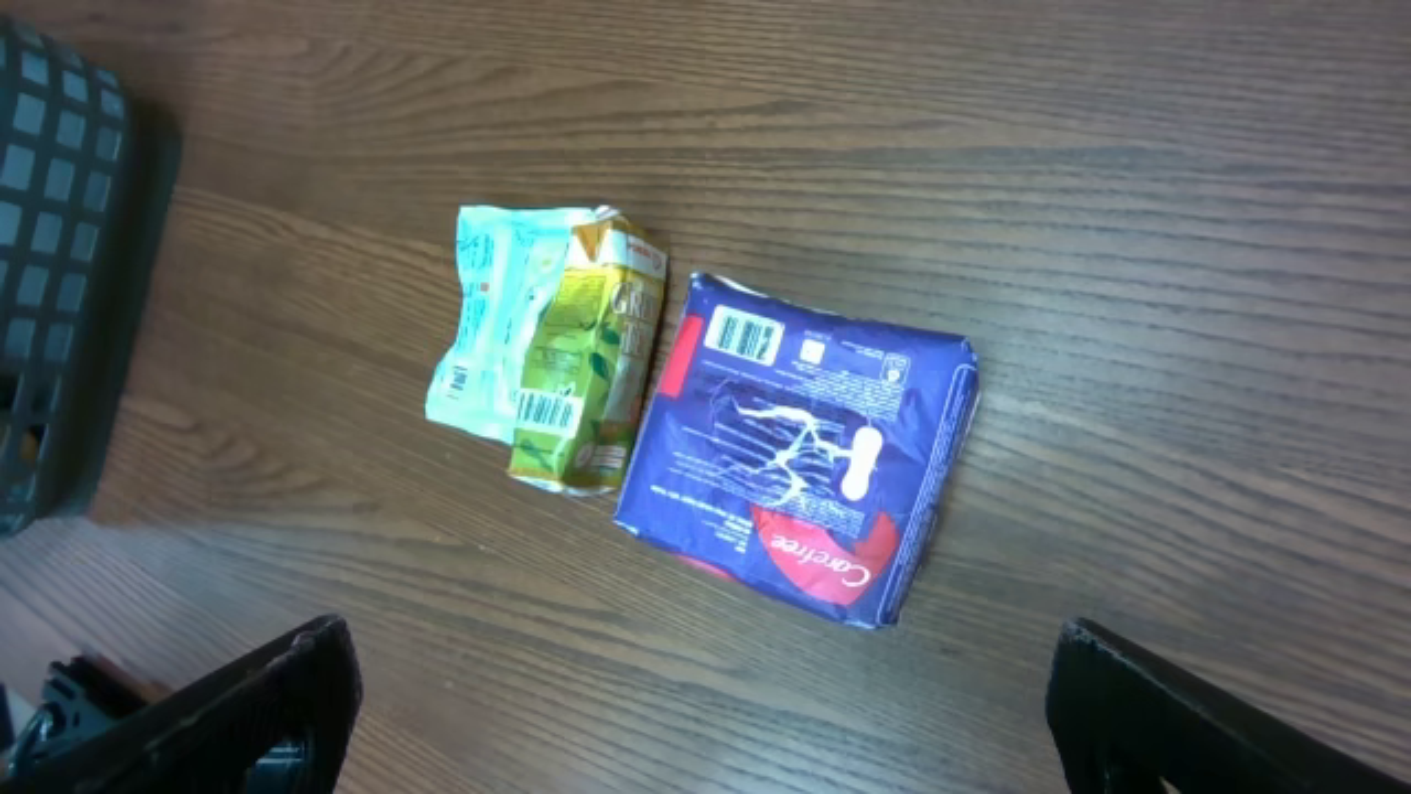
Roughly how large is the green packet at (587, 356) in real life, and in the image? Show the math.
Actual size: about 13.4 cm
Edges: (561, 490), (616, 215)
Apparent size = sqrt((616 - 561)^2 + (490 - 215)^2) = 280 px
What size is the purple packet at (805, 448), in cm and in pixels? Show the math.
Actual size: about 12.6 cm
Edges: (652, 398), (939, 492)
Apparent size = sqrt((939 - 652)^2 + (492 - 398)^2) = 302 px
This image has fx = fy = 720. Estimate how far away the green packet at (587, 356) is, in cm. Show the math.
Distance = focal length * actual size / apparent size = 720 * 13.4 / 280 = 34.5 cm
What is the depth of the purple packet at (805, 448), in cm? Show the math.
Distance = focal length * actual size / apparent size = 720 * 12.6 / 302 = 30.0 cm
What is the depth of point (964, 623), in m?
0.318
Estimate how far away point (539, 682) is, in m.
0.395
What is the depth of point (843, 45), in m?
0.360
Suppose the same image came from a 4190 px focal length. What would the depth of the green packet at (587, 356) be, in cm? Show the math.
Distance = focal length * actual size / apparent size = 4190 * 13.4 / 280 = 200.5 cm
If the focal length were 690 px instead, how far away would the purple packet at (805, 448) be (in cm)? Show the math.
Distance = focal length * actual size / apparent size = 690 * 12.6 / 302 = 28.8 cm
